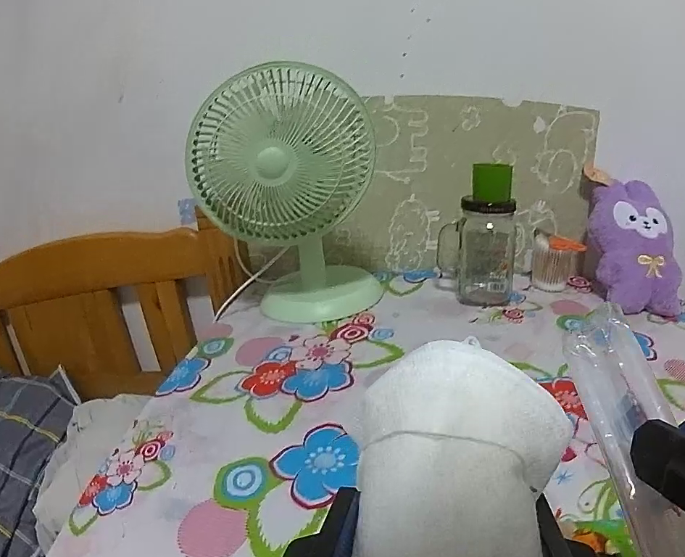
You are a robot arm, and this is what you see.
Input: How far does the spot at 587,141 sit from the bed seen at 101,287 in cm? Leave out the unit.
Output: 89.5
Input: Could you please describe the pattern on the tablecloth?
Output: It has colourful flowers and green leaf outlines on a pale background.
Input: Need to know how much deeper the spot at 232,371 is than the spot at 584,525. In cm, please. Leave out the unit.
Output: 25.7
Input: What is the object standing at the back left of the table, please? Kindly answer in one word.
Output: Fan
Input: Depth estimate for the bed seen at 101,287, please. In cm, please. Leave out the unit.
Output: 80.0
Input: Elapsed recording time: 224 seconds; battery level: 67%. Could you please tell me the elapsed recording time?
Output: 224 seconds
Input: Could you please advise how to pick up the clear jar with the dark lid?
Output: Gently, keeping it upright
